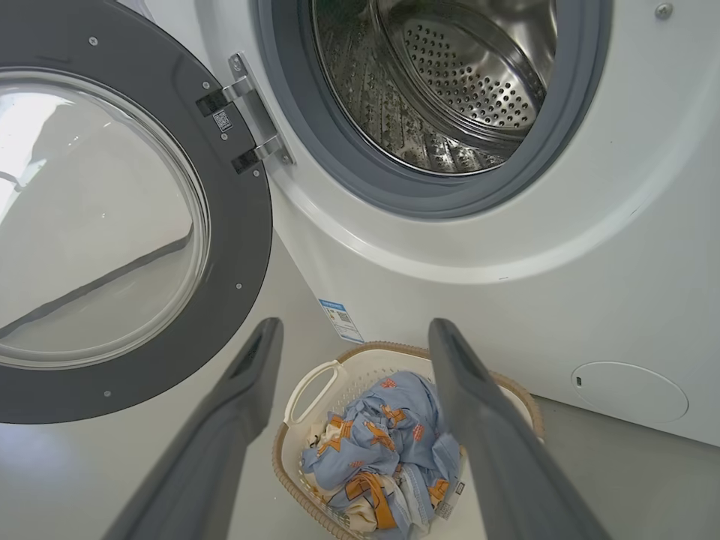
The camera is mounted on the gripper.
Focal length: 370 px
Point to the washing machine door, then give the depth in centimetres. <238, 247>, 44.4 centimeters
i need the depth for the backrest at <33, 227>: not in this picture
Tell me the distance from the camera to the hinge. 43.3 centimeters
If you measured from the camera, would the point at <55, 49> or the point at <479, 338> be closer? the point at <55, 49>
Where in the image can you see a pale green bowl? not in view
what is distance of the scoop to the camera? not found
